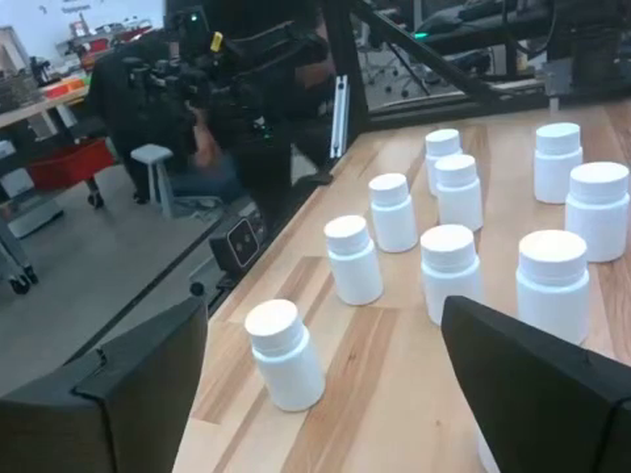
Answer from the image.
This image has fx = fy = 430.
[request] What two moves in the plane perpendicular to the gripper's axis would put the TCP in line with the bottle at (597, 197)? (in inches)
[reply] 8.5 in to the right, 0.9 in down
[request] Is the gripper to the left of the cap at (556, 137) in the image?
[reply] Yes
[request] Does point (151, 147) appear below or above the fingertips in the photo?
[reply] Above
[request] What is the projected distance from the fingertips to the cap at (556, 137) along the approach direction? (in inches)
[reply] 11.8 in
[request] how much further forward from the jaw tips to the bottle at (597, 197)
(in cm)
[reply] 20.5 cm
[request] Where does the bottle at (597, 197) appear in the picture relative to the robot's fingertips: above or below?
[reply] Above
